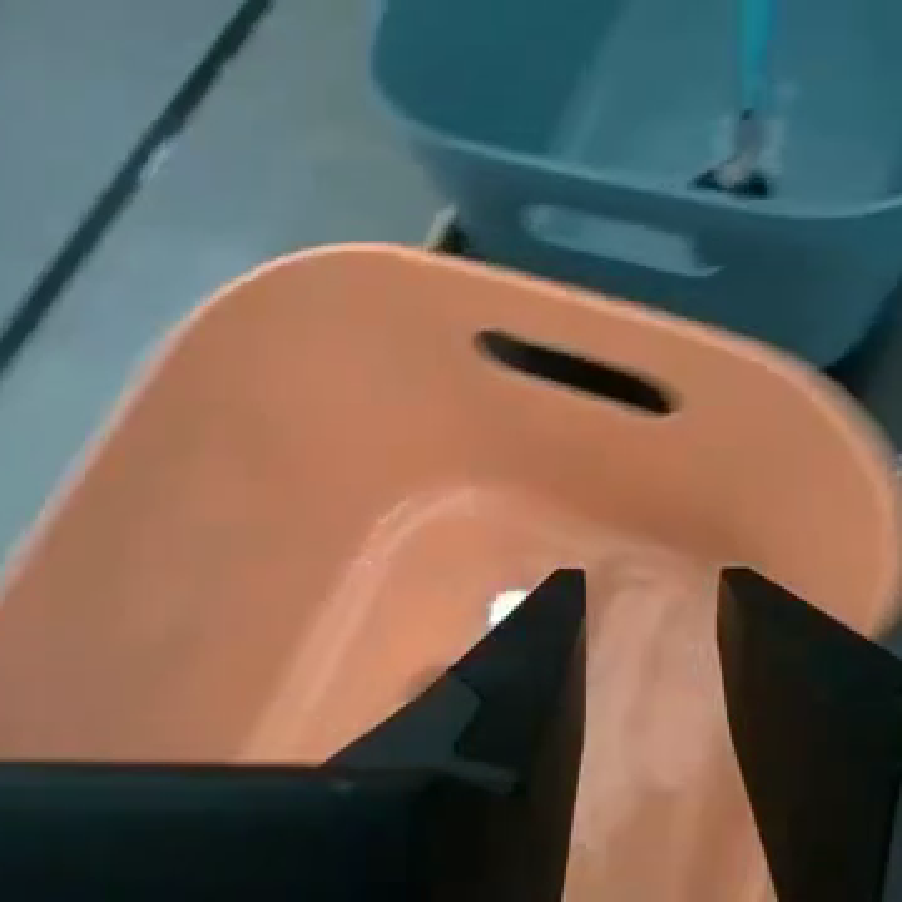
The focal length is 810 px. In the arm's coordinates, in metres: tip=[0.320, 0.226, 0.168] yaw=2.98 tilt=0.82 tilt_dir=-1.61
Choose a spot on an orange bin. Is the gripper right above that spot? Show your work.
Orange bin: at (392, 502)
Spot straight below the gripper: (678, 757)
Offset right in the image ≈ -0.098 m
Offset up in the image ≈ 0.088 m
Image right, in the arm's axes = (cos(yaw), sin(yaw)) = (cos(2.98), sin(2.98)) = (-0.987, 0.161)
Image up, in the arm's axes = (-sin(yaw), cos(yaw)) = (-0.161, -0.987)
Move = offset right * image right + offset up * image up = -0.098 * (-0.987, 0.161) + 0.088 * (-0.161, -0.987) = (0.083, -0.103) m
Target = tip + move = (0.320, 0.226) + (0.083, -0.103) = (0.403, 0.123) m
Length of the move = sqrt(0.083^2 + (-0.103)^2) = 0.132 m
Lined up (within 0.02 m)? 0.132 >= 0.02, so no
